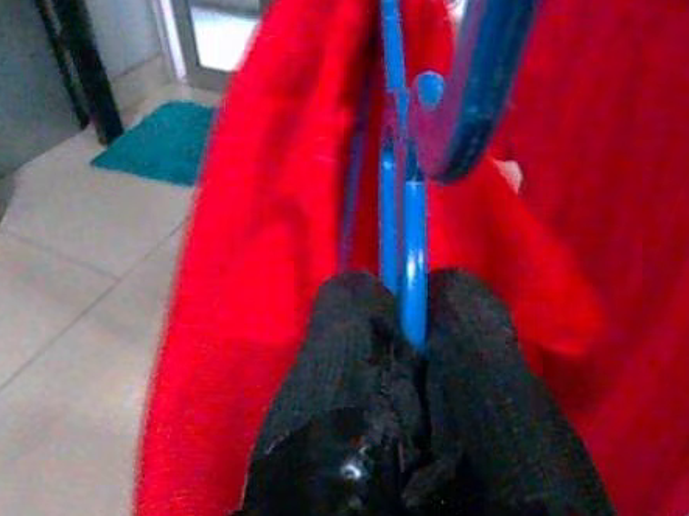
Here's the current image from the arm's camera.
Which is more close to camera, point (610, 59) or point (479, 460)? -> point (479, 460)
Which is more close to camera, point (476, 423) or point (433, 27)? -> point (476, 423)
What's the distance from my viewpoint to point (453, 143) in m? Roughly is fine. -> 0.06
